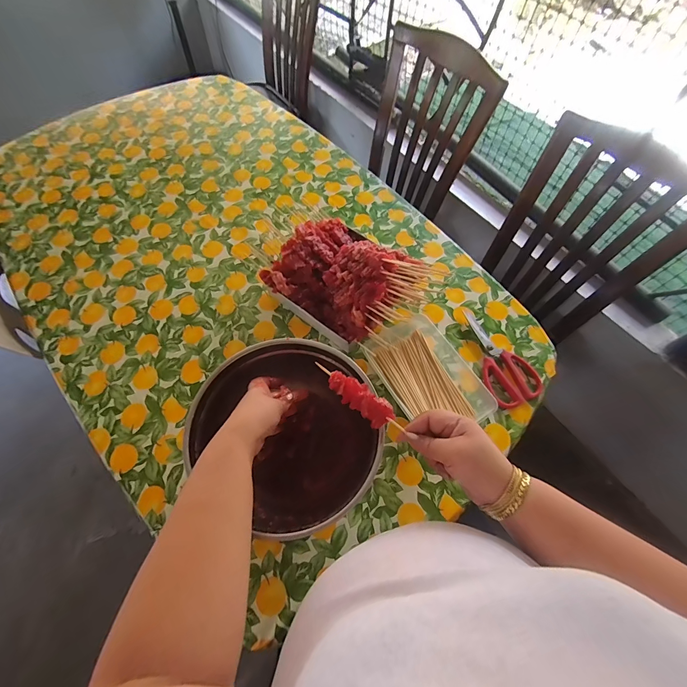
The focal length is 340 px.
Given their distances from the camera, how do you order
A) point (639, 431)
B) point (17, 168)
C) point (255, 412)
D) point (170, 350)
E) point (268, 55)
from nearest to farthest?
point (255, 412)
point (170, 350)
point (17, 168)
point (639, 431)
point (268, 55)

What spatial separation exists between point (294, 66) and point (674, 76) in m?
1.375

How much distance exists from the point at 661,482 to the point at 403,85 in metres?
1.546

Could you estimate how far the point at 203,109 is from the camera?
103.8cm

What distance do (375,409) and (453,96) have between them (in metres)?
1.055

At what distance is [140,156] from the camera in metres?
0.934

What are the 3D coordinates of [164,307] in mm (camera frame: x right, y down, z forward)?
(-379, -77, 724)

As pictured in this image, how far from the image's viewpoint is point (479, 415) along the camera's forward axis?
644 millimetres

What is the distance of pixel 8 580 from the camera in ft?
3.659

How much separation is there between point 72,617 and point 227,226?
1.288 m

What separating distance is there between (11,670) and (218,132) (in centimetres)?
174.8

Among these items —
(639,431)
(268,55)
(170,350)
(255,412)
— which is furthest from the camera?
(268,55)

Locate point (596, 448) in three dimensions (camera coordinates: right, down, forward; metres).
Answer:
(0.955, 0.398, 1.289)

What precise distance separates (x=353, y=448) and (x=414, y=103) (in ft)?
3.677

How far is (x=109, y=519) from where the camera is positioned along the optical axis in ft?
3.856

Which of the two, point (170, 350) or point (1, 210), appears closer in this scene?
point (170, 350)

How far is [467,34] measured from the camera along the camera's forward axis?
109.2 cm

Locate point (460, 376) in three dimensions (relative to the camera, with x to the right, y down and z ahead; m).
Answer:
(0.229, 0.064, 0.663)

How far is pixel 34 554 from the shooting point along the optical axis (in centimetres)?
117.8

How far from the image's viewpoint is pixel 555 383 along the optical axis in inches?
50.74

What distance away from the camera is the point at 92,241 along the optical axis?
79.8 centimetres

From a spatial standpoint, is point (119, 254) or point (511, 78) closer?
point (119, 254)

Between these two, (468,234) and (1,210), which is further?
(468,234)
